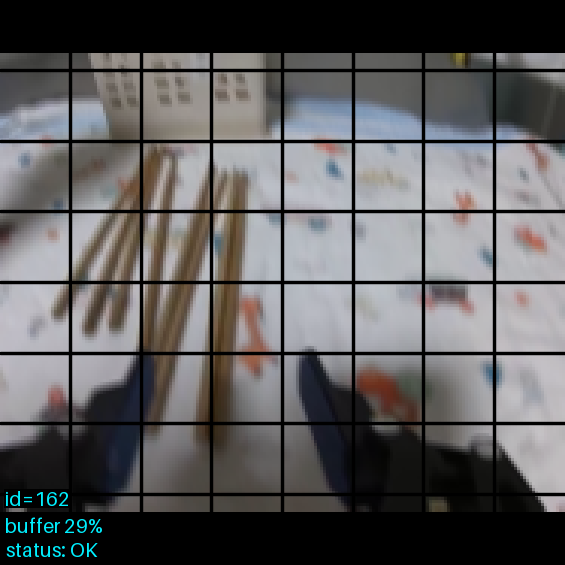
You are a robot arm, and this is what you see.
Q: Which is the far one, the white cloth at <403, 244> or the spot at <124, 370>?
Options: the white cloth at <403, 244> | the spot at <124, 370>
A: the white cloth at <403, 244>
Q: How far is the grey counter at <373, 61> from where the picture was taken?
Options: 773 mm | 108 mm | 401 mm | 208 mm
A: 401 mm
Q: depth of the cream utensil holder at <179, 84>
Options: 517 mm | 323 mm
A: 323 mm
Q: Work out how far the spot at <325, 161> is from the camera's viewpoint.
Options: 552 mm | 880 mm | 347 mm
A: 347 mm
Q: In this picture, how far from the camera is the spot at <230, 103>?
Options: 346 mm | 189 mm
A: 346 mm
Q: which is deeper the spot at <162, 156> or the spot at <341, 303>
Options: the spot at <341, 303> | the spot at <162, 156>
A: the spot at <162, 156>
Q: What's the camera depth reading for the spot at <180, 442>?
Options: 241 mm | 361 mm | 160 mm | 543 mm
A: 160 mm
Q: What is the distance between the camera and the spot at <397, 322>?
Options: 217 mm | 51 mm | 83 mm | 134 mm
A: 217 mm
